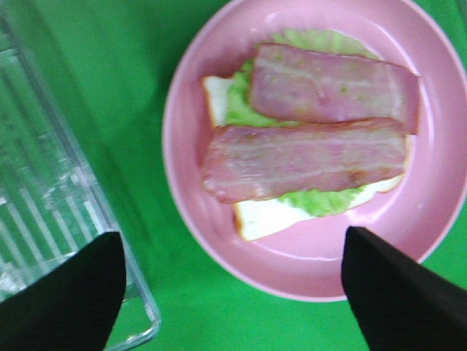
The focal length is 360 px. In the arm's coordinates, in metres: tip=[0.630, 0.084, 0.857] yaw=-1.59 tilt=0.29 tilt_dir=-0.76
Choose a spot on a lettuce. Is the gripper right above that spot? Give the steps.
Lettuce: pixel (319, 204)
Spot straight below the gripper: (194, 184)
Gap right in the image ≈ 0.081 m
Gap up in the image ≈ -0.013 m
Image right, in the arm's axes = (cos(yaw), sin(yaw)) = (cos(-1.59), sin(-1.59)) = (-0.019, -1.000)
Image up, in the arm's axes = (-sin(yaw), cos(yaw)) = (1.000, -0.019)
Move = gap right × image right + gap up × image up = 0.081 × (-0.019, -1.000) + (-0.013) × (1.000, -0.019) = (-0.015, -0.081) m
New position = tip + move = (0.630, 0.084) + (-0.015, -0.081) = (0.615, 0.003) m
Length of the move = √((-0.015)² + (-0.081)²) = 0.082 m
Lined up (within 0.02 m)? 0.082 ≥ 0.02, so no
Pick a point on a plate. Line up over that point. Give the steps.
Plate: pixel (294, 263)
Spot straight below the gripper: (194, 184)
Gap right in the image ≈ 0.071 m
Gap up in the image ≈ -0.060 m
Image right, in the arm's axes = (cos(yaw), sin(yaw)) = (cos(-1.59), sin(-1.59)) = (-0.019, -1.000)
Image up, in the arm's axes = (-sin(yaw), cos(yaw)) = (1.000, -0.019)
Move = gap right × image right + gap up × image up = 0.071 × (-0.019, -1.000) + (-0.060) × (1.000, -0.019) = (-0.061, -0.070) m
New position = tip + move = (0.630, 0.084) + (-0.061, -0.070) = (0.569, 0.014) m
Length of the move = √((-0.061)² + (-0.070)²) = 0.093 m
Lined up to begin with (within 0.02 m)? 0.093 ≥ 0.02, so no
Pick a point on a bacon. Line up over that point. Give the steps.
Bacon: pixel (299, 84)
Spot straight below the gripper: (194, 184)
Gap right in the image ≈ 0.061 m
Gap up in the image ≈ 0.062 m
Image right, in the arm's axes = (cos(yaw), sin(yaw)) = (cos(-1.59), sin(-1.59)) = (-0.019, -1.000)
Image up, in the arm's axes = (-sin(yaw), cos(yaw)) = (1.000, -0.019)
Move = gap right × image right + gap up × image up = 0.061 × (-0.019, -1.000) + 0.062 × (1.000, -0.019) = (0.061, -0.062) m
New position = tip + move = (0.630, 0.084) + (0.061, -0.062) = (0.691, 0.022) m
Length of the move = √(0.061² + (-0.062)²) = 0.087 m
Lined up to begin with (within 0.02 m)? 0.087 ≥ 0.02, so no
